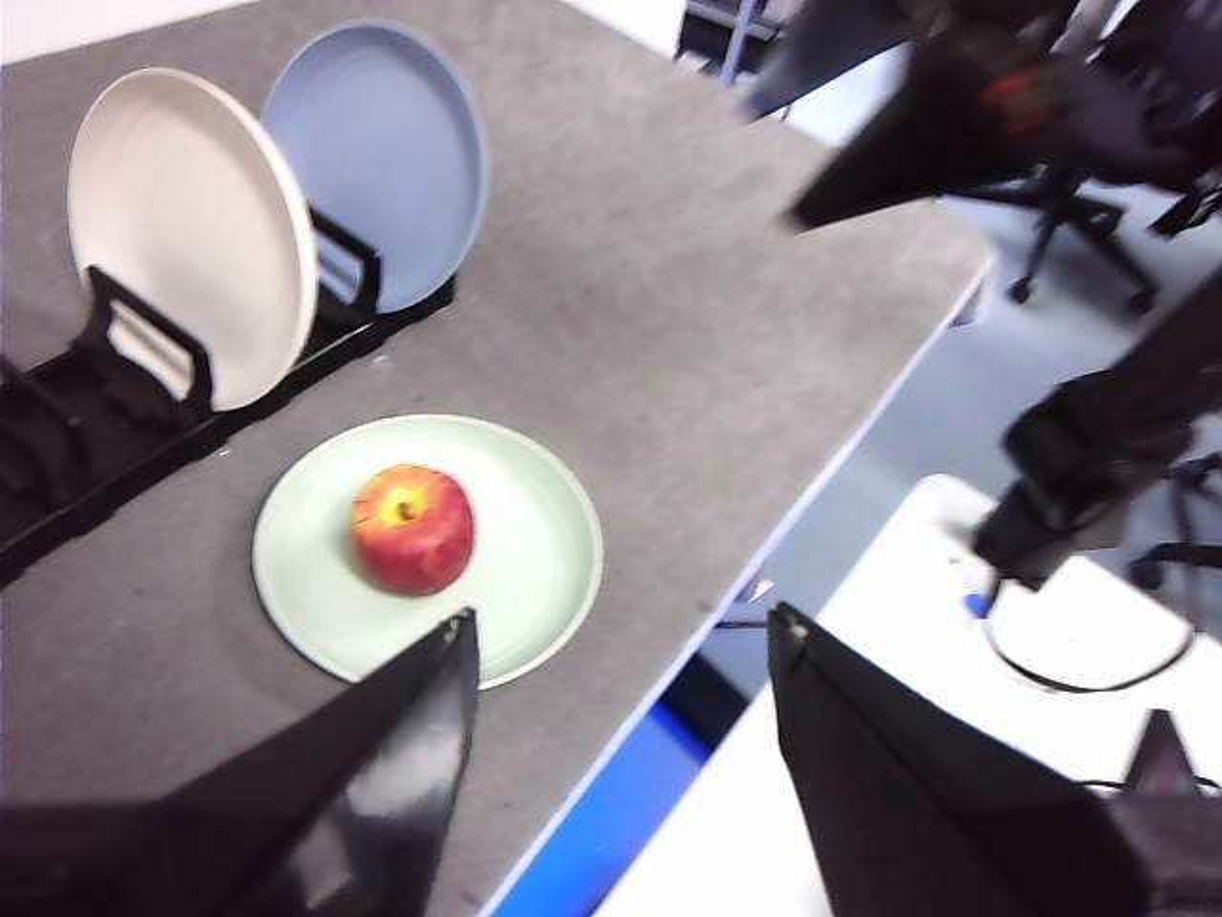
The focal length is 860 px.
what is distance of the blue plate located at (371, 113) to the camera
62.8 cm.
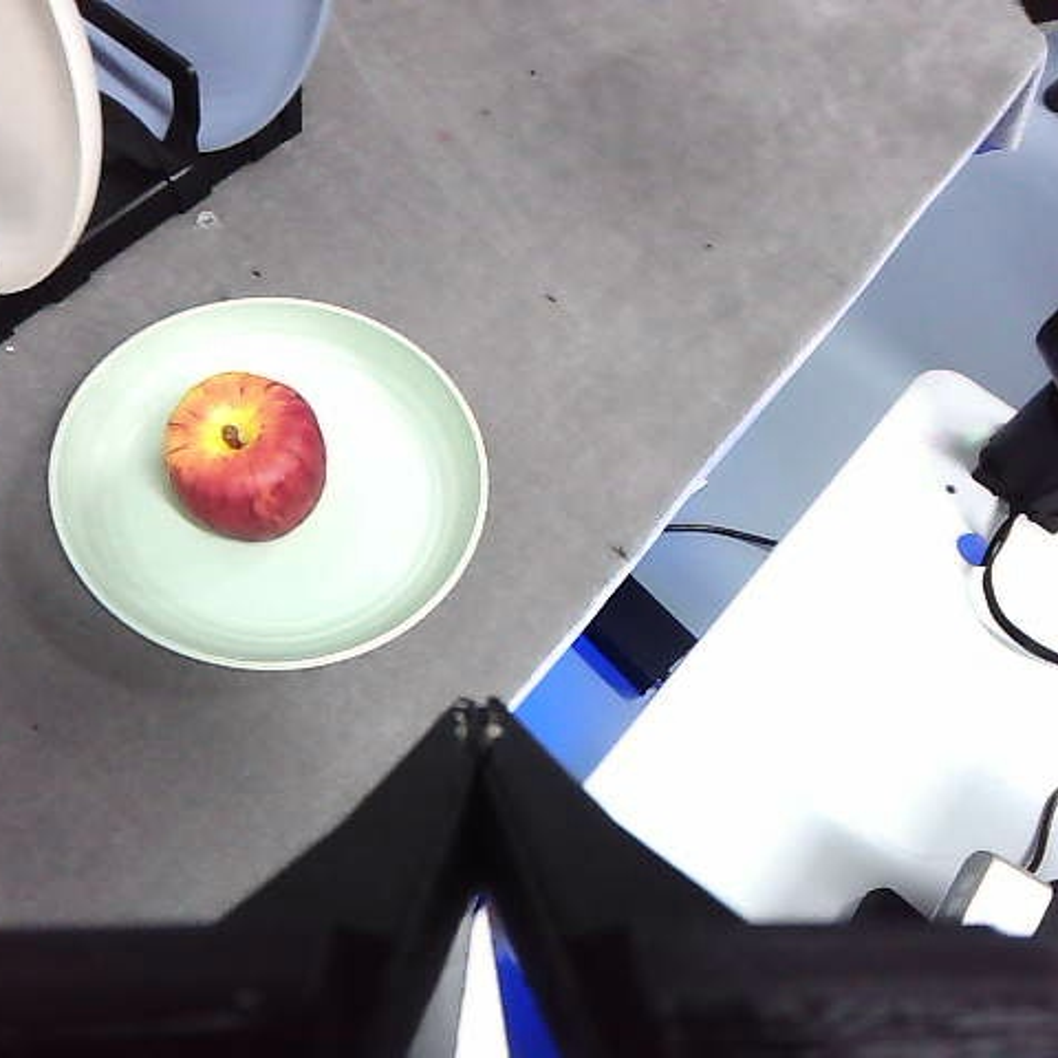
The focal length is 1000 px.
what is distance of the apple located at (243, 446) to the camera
42.8 cm.
